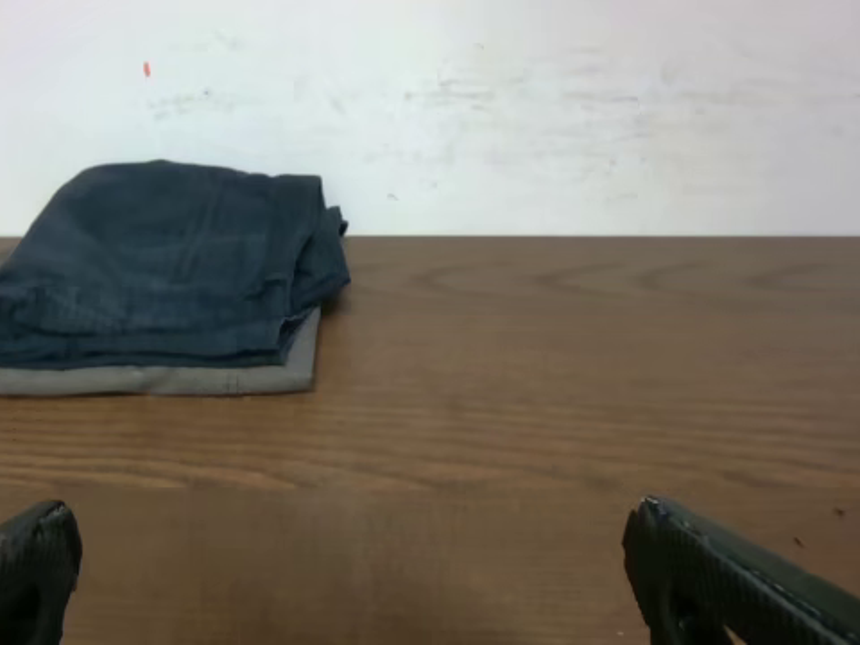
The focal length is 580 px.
Input: Estimate how much forward motion is left before the fingertips draw even with the black garment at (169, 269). (in mm) Answer in a sentence.
Output: The black garment is 348 mm ahead.
Input: To grab the black garment, do I steer left or right? Tell me briefly.
Output: From what I can see, left.
